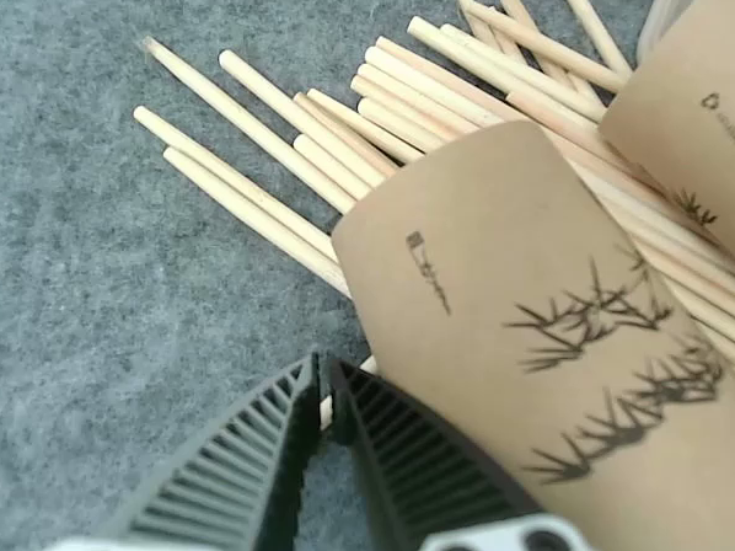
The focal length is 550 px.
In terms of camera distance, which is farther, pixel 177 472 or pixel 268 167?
pixel 268 167

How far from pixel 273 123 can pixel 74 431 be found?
3.98 inches

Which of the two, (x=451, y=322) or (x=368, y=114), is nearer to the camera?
(x=451, y=322)

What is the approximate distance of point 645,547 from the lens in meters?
0.09

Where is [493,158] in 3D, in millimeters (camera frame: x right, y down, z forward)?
(27, -26, 121)

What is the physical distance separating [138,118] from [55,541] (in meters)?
0.12

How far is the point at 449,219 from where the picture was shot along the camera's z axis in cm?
11.7

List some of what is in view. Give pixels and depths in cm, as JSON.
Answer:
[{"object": "wooden chopsticks", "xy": [289, 106], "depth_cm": 16.6}]

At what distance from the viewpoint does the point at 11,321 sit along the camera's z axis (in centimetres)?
14.6

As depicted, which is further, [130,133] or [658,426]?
[130,133]

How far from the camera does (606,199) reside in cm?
17.2

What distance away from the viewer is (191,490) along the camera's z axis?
0.09m

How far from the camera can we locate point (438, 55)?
7.25 inches

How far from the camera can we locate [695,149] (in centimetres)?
14.1

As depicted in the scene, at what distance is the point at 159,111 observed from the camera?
0.17 meters

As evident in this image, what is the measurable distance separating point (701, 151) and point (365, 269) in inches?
3.53

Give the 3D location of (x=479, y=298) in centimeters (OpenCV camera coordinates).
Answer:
(2.3, 0.5, 11.1)

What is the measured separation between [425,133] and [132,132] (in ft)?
0.28
